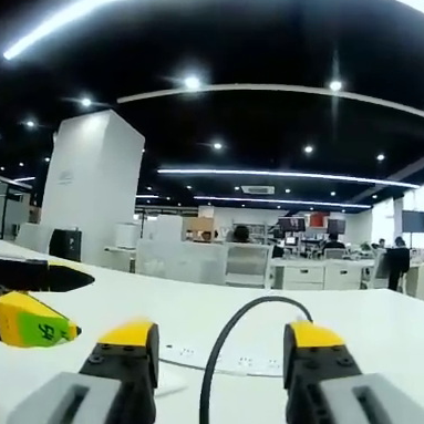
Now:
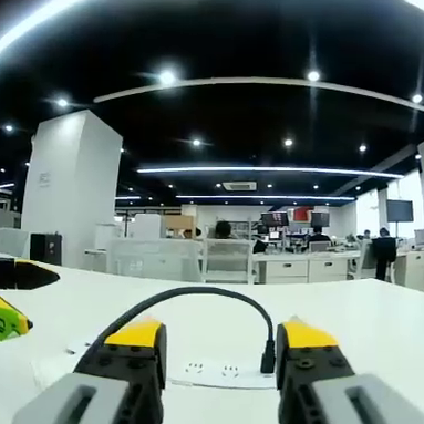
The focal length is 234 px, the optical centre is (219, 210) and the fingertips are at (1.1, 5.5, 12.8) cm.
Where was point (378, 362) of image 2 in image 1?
[385, 365]
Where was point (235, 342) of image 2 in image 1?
[252, 342]
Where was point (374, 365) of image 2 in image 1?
[382, 367]
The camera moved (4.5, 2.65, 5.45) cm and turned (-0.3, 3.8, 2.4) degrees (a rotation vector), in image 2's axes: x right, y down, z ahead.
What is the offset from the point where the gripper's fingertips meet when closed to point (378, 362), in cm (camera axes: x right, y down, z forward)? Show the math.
Match in image 1: (385, 365)
Lens distortion: too large to triangulate
Depth ≈ 19.1 cm
Right of the camera ≈ 19.5 cm
Down from the camera ≈ 18.7 cm
From the fingertips = (right, down, depth) - fingertips = (19.5, 18.7, 19.1) - (1.1, 5.5, 12.8) = (18.4, 13.2, 6.3) cm
Would the fingertips close on that exact spot? no
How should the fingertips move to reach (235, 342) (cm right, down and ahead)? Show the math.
Match in image 1: (252, 342)
Lens distortion: too large to triangulate
Depth ≈ 30.5 cm
Right of the camera ≈ 2.4 cm
Down from the camera ≈ 19.4 cm
From the fingertips = (right, down, depth) - fingertips = (2.4, 19.4, 30.5) - (1.1, 5.5, 12.8) = (1.3, 13.9, 17.7) cm
Would the fingertips close on that exact spot? no
